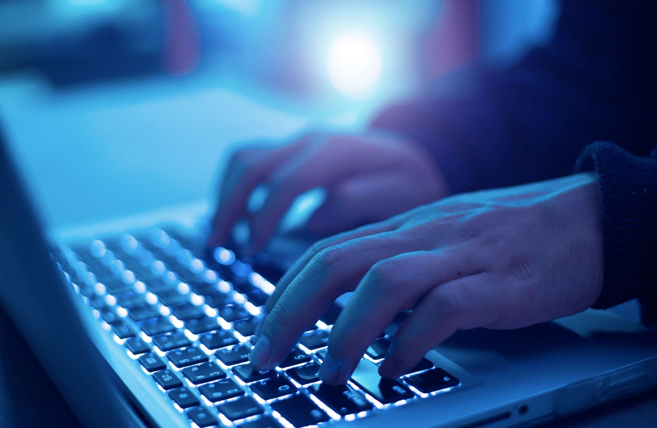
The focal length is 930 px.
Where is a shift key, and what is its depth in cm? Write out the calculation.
Position in the image: (379, 384)
Opposite edges: (354, 370), (411, 398)
Span in pixels = √((411 − 354)² + (398 − 370)²) = 64 px
Real span ≈ 2.6 cm
Depth = focal length × real span ÷ span in pixels = 930 × 2.6 ÷ 64 = 37.8 cm
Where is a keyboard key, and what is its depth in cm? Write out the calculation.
Position in the image: (341, 398)
Opposite edges: (310, 388), (370, 408)
Span in pixels = √((370 − 310)² + (408 − 388)²) = 63 px
Real span ≈ 2.5 cm
Depth = focal length × real span ÷ span in pixels = 930 × 2.5 ÷ 63 = 36.9 cm
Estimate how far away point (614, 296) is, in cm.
40.9
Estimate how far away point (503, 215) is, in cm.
42.3
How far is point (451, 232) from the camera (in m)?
0.416
